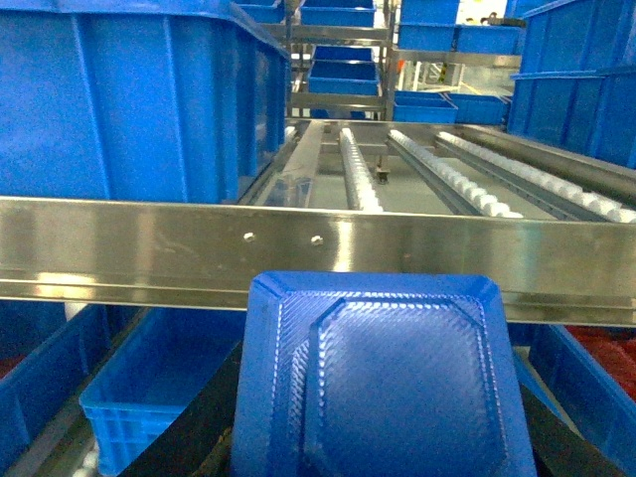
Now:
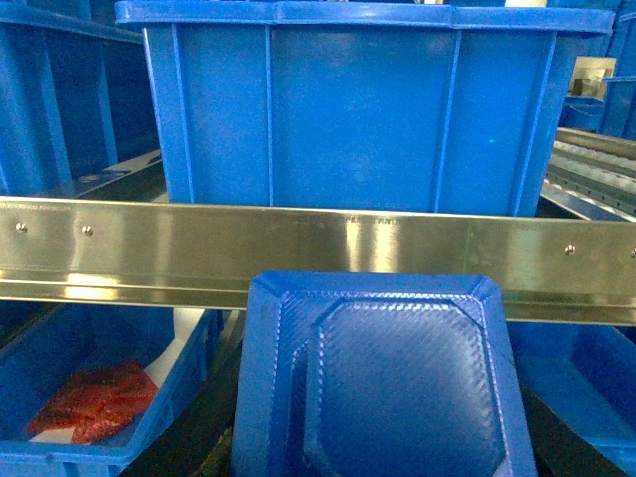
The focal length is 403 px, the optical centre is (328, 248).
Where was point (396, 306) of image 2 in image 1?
moved
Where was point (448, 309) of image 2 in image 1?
moved
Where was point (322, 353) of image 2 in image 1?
moved
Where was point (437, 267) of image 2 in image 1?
[128, 257]
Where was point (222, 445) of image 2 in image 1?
on the gripper
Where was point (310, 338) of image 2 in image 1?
moved
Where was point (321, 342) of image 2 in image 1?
moved
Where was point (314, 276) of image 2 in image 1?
on the gripper
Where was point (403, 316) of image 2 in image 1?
moved
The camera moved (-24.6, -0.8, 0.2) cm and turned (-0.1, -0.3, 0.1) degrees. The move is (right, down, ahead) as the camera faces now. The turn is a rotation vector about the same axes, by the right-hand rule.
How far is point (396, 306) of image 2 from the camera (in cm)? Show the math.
In image 1: it moved, so can't triangulate
Depth ≈ 6.8 cm
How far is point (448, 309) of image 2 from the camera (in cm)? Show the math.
In image 1: it moved, so can't triangulate
Depth ≈ 6.8 cm
